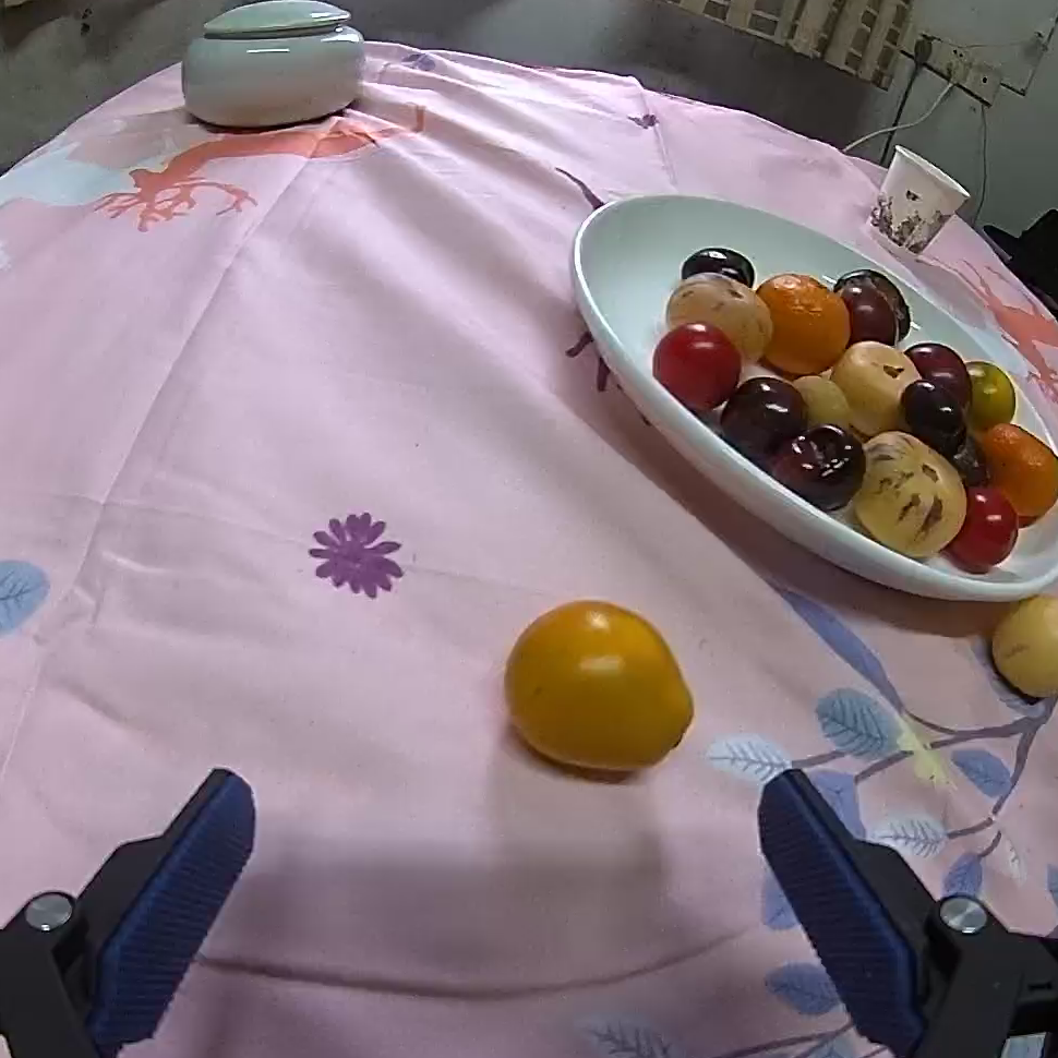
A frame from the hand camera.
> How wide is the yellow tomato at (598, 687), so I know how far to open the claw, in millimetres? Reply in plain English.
To fit around the yellow tomato at (598, 687), the fingers should spread 39 millimetres.
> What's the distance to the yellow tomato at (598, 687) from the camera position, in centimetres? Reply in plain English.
The distance between the lens and the yellow tomato at (598, 687) is 13.7 centimetres.
